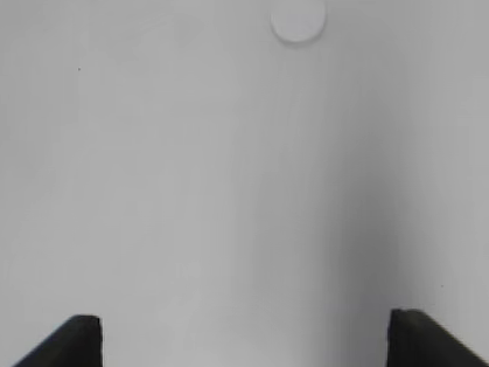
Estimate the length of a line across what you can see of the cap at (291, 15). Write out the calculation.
Actual size ≈ 3.9 cm
Edges: (270, 15), (326, 15)
Size in pixels = 326 - 270 = 56 px
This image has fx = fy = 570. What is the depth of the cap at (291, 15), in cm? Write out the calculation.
Distance from the camera = focal length × actual size / size in pixels = 570 × 3.9 / 56 = 39.7 cm
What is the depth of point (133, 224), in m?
0.401
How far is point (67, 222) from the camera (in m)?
0.404
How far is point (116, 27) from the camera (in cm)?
41.4
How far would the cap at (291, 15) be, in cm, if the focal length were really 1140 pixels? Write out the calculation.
Distance from the camera = focal length × actual size / size in pixels = 1140 × 3.9 / 56 = 79.4 cm
